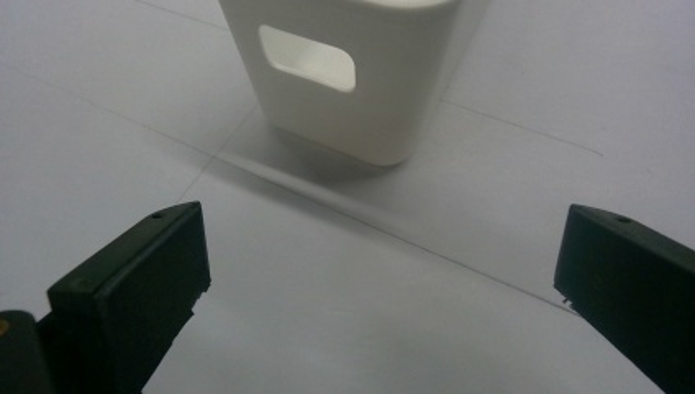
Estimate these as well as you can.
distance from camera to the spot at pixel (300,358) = 15 cm
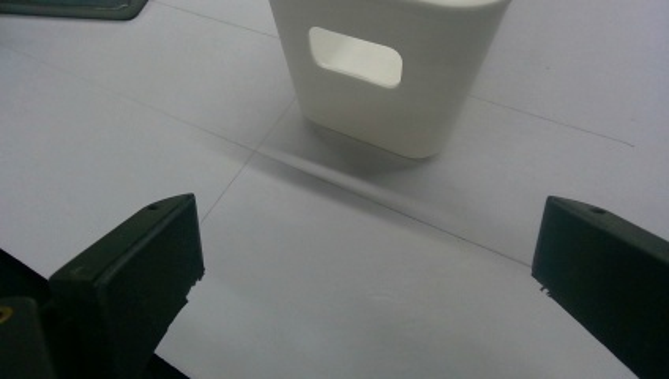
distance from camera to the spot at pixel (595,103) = 21 cm
